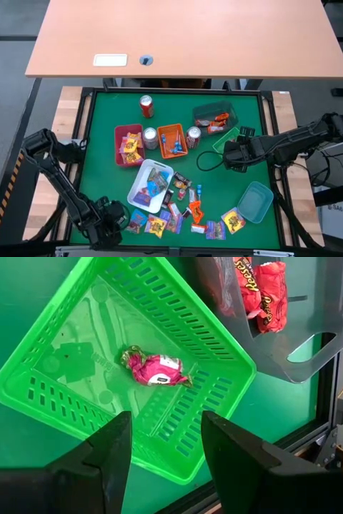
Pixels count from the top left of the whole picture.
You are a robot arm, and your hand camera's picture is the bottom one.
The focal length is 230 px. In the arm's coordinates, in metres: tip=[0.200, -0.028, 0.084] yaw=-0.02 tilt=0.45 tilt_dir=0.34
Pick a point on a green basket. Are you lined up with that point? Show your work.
Green basket: pixel (61, 385)
Going straight down, the gripper lands at: (110, 386)
Error right in the picture ~ -0.039 m
Error up in the picture ~ 0.004 m
Picture right, in the arm's axes = (cos(yaw), sin(yaw)) = (cos(-0.02), sin(-0.02)) = (1.000, -0.020)
Picture up, in the arm's axes = (-sin(yaw), cos(yaw)) = (0.020, 1.000)
Move = error right * picture right + error up * picture up = -0.039 * (1.000, -0.020) + 0.004 * (0.020, 1.000) = (-0.039, 0.005) m
Target = tip + move = (0.200, -0.028) + (-0.039, 0.005) = (0.161, -0.023) m
Distance to move = sqrt((-0.039)**2 + 0.005**2) = 0.039 m
Lined up (within 0.02 m)? 0.039 >= 0.02, so no
